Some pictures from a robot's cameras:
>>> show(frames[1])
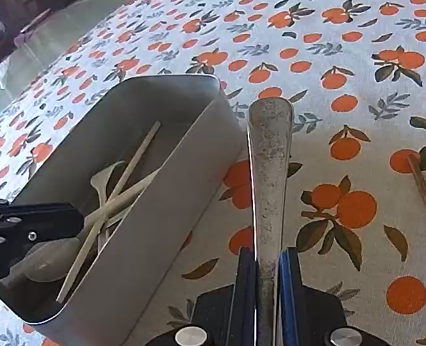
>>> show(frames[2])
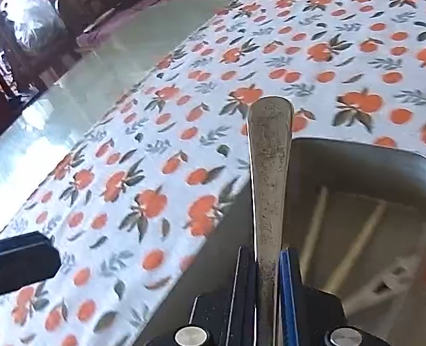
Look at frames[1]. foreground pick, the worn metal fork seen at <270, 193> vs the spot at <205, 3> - The worn metal fork seen at <270, 193>.
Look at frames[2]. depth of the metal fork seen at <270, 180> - 14.3 centimeters.
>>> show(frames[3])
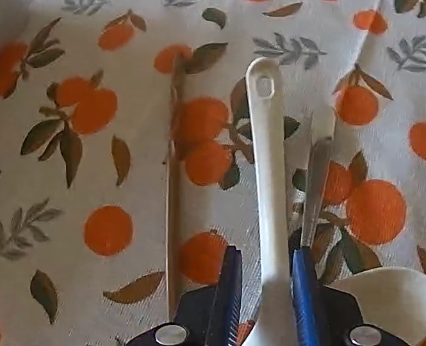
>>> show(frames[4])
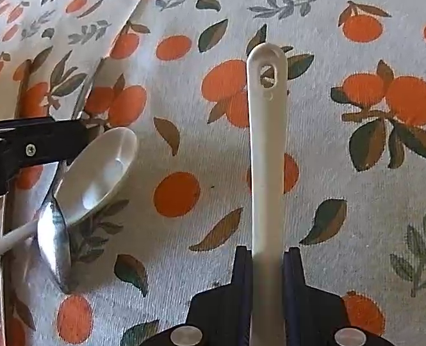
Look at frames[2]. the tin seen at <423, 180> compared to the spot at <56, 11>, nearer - The tin seen at <423, 180>.
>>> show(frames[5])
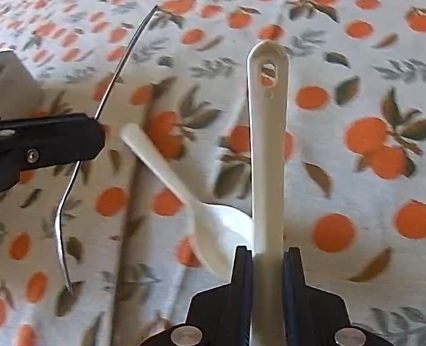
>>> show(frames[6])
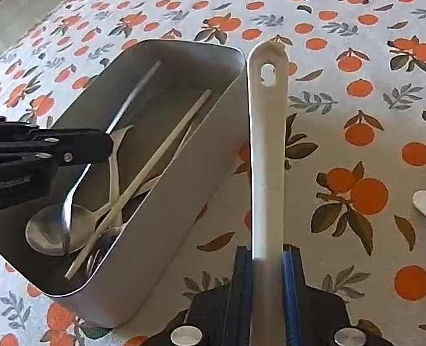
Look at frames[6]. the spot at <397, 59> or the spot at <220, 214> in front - The spot at <220, 214>.
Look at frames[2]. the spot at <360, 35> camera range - 43.9 centimeters.
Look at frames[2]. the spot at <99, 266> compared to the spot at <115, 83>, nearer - The spot at <99, 266>.
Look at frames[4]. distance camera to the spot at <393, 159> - 14.4 centimeters.
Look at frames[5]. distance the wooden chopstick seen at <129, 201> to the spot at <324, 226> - 12.0 centimeters.
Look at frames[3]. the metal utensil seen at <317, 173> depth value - 15.7 centimeters.
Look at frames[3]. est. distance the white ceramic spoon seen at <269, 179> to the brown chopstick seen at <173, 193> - 4.2 centimeters.
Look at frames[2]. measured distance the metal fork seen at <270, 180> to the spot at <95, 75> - 70.0 centimeters.
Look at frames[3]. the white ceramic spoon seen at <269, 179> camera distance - 14.1 centimeters.
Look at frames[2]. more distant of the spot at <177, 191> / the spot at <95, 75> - The spot at <95, 75>.
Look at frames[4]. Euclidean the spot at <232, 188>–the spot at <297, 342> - 8.8 centimeters.
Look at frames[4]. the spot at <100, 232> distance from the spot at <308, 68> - 12.3 centimeters.
